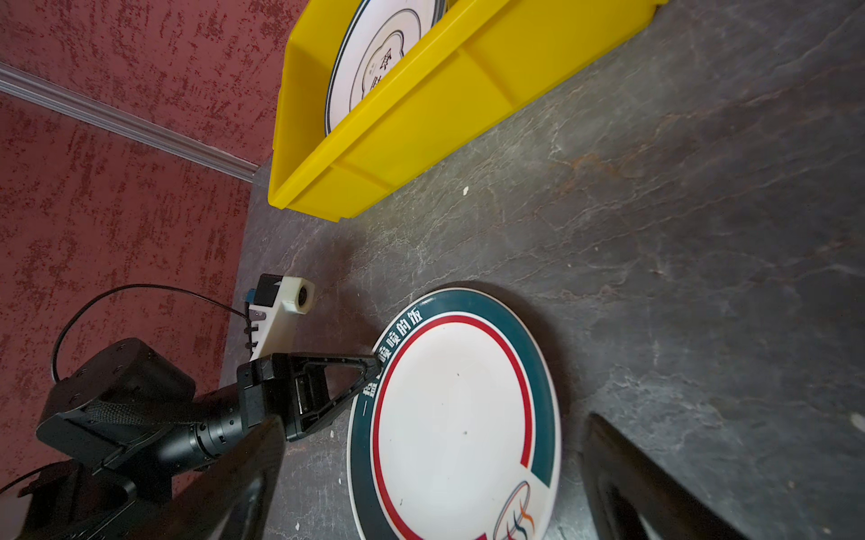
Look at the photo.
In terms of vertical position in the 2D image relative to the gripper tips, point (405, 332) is further up.
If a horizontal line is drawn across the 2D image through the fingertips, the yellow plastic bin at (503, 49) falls above it.
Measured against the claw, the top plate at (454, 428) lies right.
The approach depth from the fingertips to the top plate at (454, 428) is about 88mm.
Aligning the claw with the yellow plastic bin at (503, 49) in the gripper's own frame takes 46mm right and 116mm up.
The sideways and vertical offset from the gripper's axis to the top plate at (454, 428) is 19mm right and 114mm down.
